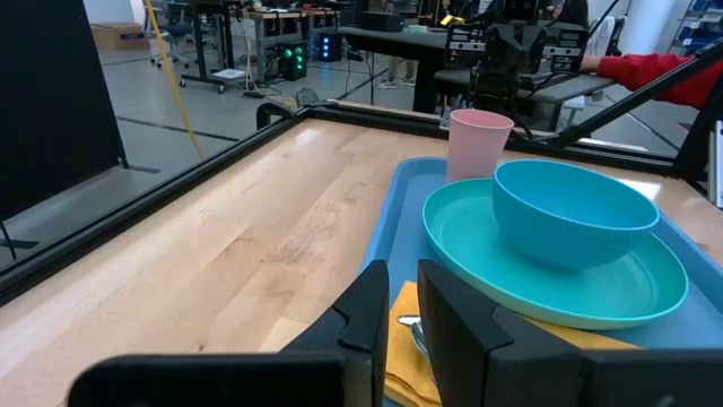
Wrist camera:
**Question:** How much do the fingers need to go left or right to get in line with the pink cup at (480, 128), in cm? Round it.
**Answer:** Right 13 cm

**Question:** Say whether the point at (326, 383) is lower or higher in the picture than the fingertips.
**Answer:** Lower

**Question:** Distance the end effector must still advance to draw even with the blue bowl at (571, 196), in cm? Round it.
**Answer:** 29 cm

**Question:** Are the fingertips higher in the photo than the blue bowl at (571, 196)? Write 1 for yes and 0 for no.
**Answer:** 0

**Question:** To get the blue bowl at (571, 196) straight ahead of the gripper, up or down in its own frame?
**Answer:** Down

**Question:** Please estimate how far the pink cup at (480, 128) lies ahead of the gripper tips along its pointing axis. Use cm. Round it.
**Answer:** 36 cm

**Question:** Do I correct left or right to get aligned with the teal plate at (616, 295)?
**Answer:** Right

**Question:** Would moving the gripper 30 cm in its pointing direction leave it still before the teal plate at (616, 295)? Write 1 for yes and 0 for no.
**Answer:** 0

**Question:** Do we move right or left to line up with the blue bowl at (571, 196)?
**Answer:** Right

